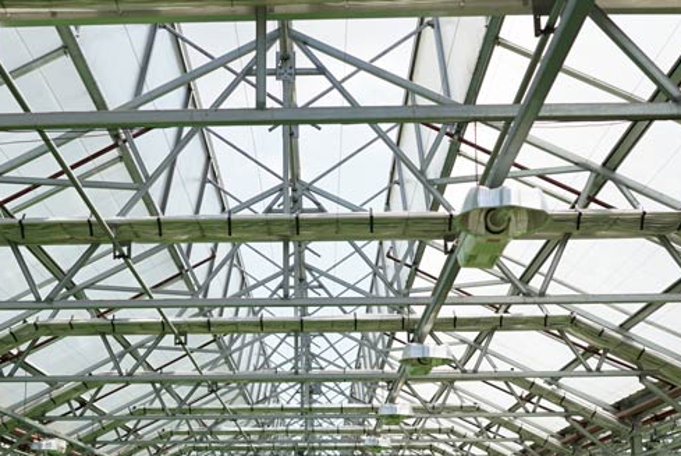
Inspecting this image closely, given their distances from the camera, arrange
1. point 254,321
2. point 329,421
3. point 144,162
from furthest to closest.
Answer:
point 329,421, point 254,321, point 144,162

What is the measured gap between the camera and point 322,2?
22.2ft

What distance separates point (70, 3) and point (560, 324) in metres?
10.4

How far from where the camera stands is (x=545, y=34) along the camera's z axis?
6714 mm

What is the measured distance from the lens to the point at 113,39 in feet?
33.0

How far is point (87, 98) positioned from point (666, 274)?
26.6 feet

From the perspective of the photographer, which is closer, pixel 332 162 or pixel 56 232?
pixel 56 232

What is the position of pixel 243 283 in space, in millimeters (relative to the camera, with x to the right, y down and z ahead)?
(-1827, 1043, 18095)

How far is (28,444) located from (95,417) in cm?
179

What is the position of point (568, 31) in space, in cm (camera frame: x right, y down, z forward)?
(122, -105, 559)

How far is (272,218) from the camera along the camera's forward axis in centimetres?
1049

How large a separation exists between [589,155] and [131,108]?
5537 mm

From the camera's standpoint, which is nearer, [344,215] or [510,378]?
[344,215]

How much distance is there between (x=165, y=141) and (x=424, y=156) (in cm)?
327

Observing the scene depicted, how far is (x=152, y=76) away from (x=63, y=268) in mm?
4146

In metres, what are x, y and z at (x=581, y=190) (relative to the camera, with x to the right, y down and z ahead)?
(2.72, -0.40, 11.56)

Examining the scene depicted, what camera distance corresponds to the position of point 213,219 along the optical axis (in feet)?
34.4

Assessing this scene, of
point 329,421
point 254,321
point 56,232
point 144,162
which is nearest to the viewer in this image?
point 56,232

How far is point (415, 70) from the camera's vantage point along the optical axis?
12.5 m

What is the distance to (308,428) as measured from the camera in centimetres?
2641

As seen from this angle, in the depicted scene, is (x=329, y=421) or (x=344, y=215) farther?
(x=329, y=421)

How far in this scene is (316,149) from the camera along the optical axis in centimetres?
1347

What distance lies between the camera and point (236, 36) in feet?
35.8
